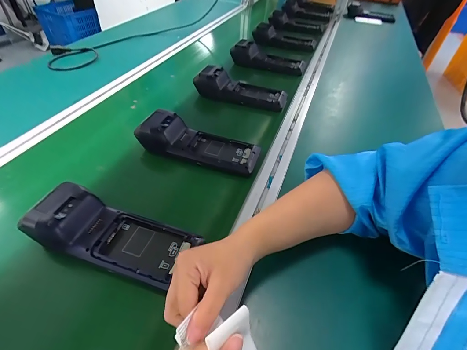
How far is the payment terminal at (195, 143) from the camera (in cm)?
48.2
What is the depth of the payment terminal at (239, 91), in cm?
63.9
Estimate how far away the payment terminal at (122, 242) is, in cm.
33.3
